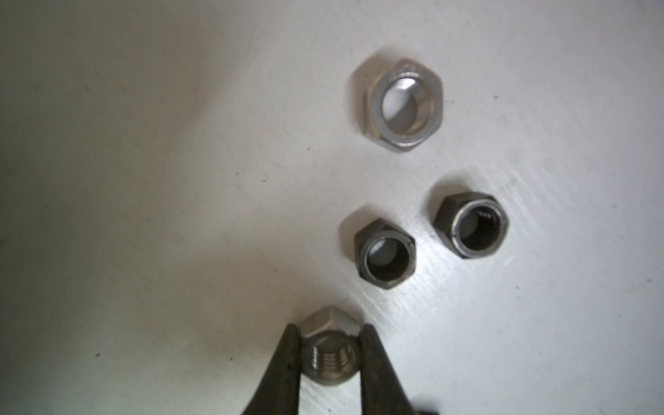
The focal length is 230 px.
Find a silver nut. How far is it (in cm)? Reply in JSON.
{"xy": [404, 95], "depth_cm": 7.9}
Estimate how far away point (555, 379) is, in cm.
10.3
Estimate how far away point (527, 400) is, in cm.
10.5
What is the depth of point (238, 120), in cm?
8.0
